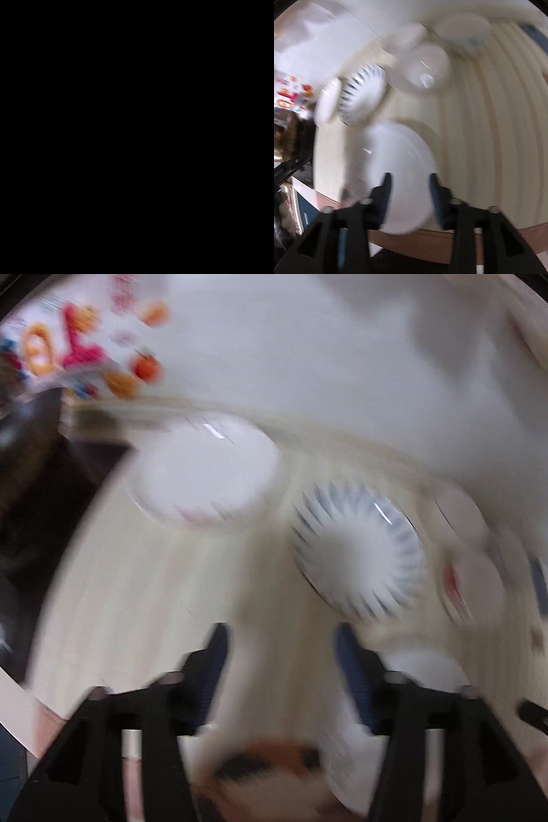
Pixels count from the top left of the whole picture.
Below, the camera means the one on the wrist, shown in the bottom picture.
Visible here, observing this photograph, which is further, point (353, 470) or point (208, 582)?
point (353, 470)

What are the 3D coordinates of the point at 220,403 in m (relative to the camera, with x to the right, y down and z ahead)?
(-0.086, -0.228, 0.358)

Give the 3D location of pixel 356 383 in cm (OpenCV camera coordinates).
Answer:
(10.7, -22.0, 28.0)

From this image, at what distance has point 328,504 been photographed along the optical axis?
0.356 meters

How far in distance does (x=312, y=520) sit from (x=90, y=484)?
344 millimetres

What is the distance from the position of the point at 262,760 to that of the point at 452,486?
0.470 m

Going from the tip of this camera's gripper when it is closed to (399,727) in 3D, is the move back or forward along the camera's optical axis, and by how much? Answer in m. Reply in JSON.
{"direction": "back", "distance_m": 0.078}

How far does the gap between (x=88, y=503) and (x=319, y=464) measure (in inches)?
14.20

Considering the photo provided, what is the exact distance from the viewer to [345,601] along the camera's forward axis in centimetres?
29.6

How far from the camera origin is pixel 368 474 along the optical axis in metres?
0.395

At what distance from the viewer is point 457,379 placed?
8.43 inches

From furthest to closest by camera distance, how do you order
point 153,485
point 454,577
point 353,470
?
point 353,470
point 153,485
point 454,577

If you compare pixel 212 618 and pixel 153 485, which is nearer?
pixel 212 618

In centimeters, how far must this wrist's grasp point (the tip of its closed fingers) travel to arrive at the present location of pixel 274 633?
14.9

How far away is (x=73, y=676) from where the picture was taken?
0.206m

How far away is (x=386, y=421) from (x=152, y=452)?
1.185 ft

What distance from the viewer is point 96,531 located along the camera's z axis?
0.292 meters

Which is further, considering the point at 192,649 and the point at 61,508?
the point at 61,508

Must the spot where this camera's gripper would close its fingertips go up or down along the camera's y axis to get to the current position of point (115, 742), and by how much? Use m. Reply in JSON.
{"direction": "down", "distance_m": 0.017}

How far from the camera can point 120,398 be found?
35.7cm

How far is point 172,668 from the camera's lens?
23.6 cm

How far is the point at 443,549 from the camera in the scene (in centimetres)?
34.3

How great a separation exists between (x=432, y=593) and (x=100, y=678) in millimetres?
442

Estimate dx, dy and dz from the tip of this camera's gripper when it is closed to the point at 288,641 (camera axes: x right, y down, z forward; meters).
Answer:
(0.013, 0.060, 0.138)

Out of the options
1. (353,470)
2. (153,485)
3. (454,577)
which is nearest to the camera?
(454,577)

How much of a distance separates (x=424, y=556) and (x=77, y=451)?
0.609 meters

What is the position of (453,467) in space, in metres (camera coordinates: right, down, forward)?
(0.297, -0.138, 0.340)
